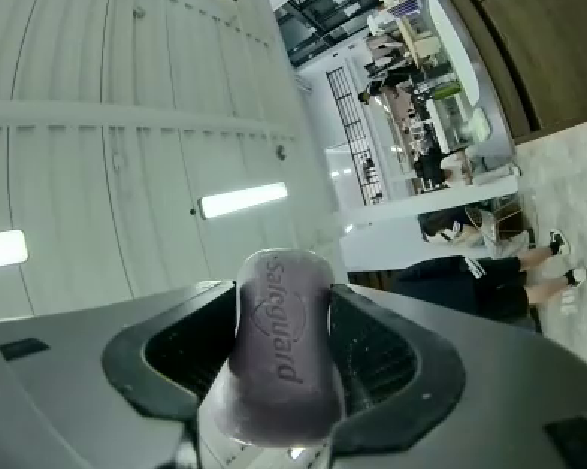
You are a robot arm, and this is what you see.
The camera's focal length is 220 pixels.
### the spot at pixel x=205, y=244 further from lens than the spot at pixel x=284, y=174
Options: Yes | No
No

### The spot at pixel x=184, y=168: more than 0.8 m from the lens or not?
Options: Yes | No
Yes

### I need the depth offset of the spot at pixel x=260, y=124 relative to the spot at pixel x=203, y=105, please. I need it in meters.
0.5 m

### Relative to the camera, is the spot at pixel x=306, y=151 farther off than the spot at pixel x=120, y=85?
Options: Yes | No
Yes

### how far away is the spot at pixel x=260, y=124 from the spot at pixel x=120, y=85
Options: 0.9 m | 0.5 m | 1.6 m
1.6 m

